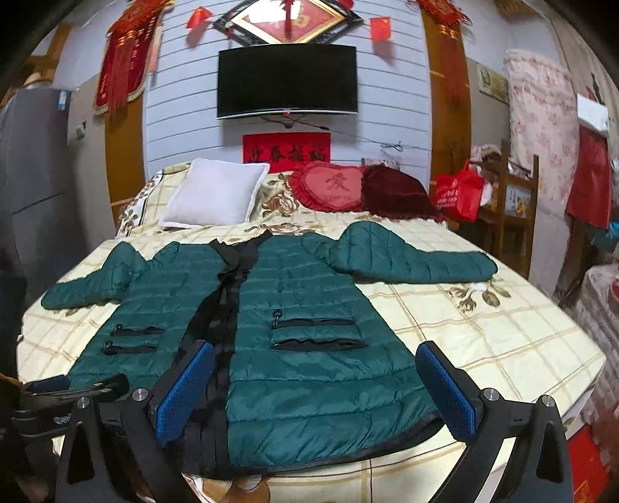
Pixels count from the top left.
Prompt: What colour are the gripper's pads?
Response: The gripper's pads are blue.

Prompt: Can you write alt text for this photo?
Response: A quilted jacket lies spread out on a bed, with robot gripper fingers in front and a TV on the wall behind.

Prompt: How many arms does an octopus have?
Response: An octopus has eight arms.

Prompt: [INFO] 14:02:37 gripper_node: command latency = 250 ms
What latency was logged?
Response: The logged command latency was 250 ms.

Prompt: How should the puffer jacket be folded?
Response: Lay it flat, fold the sleeves inward, then fold it up gently from the hem.

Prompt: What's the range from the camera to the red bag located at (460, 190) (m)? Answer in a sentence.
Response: It's roughly 1.075 m from the lens.

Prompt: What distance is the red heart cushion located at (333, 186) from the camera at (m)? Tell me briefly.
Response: Maybe 1.193 m.

